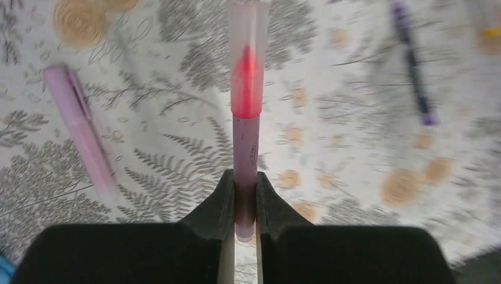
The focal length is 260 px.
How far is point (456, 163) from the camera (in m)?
0.258
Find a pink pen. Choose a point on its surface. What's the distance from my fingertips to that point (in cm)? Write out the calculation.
Where the fingertips would meet: pixel (248, 176), depth ≈ 14.9 cm
Pink pen: pixel (59, 78), depth ≈ 18.9 cm
Forward = object depth - fingertip depth = 18.9 - 14.9 = 4.0 cm
Right of the fingertips ≈ -14.2 cm
Down from the fingertips ≈ -6.9 cm
Total distance = sqrt(forward^2 + right^2 + down^2) = sqrt(4.0^2 + (-14.2)^2 + (-6.9)^2) = 16.3 cm
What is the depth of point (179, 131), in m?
0.224
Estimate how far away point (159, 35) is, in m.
0.207
